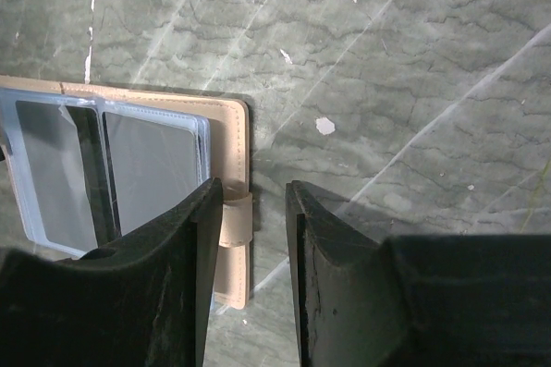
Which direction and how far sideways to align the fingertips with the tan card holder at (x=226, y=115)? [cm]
1.4 cm left, approximately.
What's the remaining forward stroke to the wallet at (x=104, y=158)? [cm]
About 2.3 cm, forward only.
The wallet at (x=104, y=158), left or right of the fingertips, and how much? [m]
Approximately 0.076 m left.
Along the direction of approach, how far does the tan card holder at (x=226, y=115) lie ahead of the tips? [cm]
Roughly 2.1 cm ahead of the tips.
